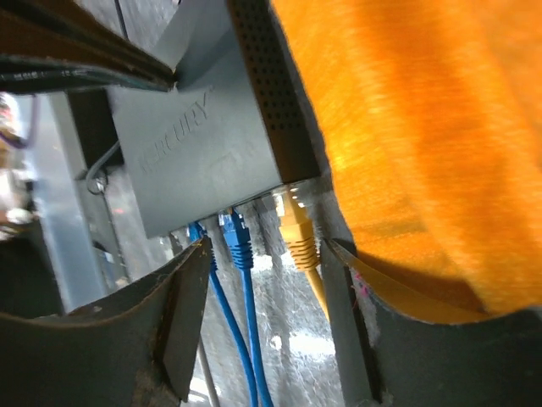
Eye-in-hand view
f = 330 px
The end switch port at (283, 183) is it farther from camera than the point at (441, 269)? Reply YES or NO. YES
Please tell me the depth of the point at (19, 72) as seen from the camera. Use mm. 143mm
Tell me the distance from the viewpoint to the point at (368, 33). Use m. 0.085m
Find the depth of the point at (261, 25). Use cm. 14.6cm
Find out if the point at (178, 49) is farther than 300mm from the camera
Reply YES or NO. NO
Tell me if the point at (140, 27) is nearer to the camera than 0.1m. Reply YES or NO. NO
